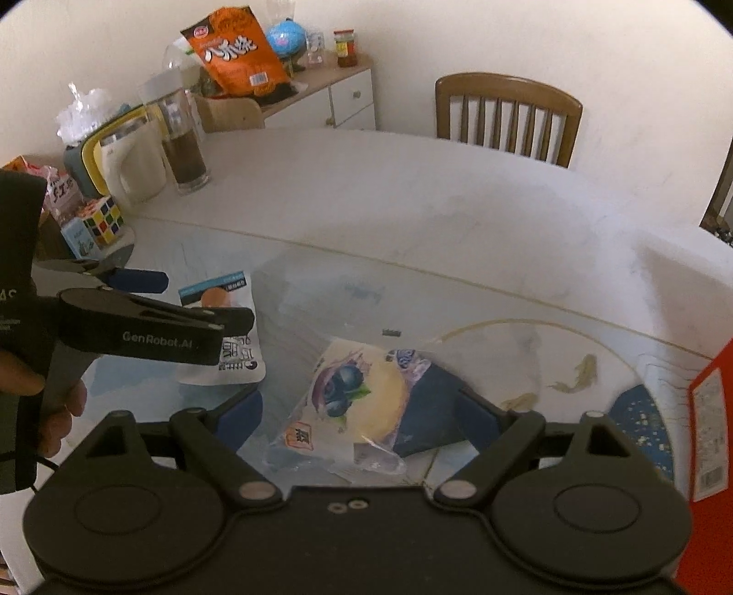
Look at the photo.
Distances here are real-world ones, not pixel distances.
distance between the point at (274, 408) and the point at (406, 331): 0.115 m.
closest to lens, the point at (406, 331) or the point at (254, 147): The point at (406, 331).
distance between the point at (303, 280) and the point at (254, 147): 0.382 m.
